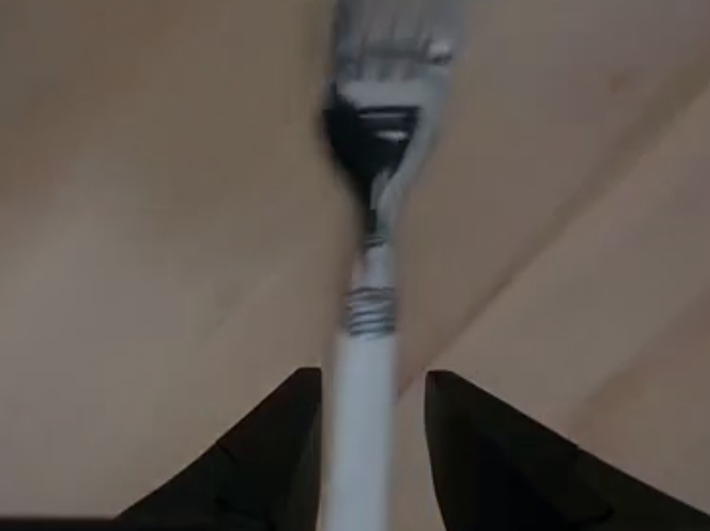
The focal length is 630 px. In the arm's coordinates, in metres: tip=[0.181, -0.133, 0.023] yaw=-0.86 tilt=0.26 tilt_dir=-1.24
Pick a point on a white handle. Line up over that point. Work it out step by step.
White handle: at (366, 391)
Going straight down, the gripper lands at: (336, 318)
Error right in the picture ≈ 0.006 m
Error up in the picture ≈ -0.017 m
Picture right, in the arm's axes = (cos(yaw), sin(yaw)) = (cos(-0.86), sin(-0.86)) = (0.652, -0.758)
Picture up, in the arm's axes = (-sin(yaw), cos(yaw)) = (0.758, 0.652)
Move = error right × picture right + error up × picture up = 0.006 × (0.652, -0.758) + (-0.017) × (0.758, 0.652) = (-0.009, -0.016) m
New position = tip + move = (0.181, -0.133) + (-0.009, -0.016) = (0.172, -0.149) m
Distance to move = √((-0.009)² + (-0.016)²) = 0.018 m
Lined up to begin with (within 0.02 m)? 0.018 < 0.02, so yes
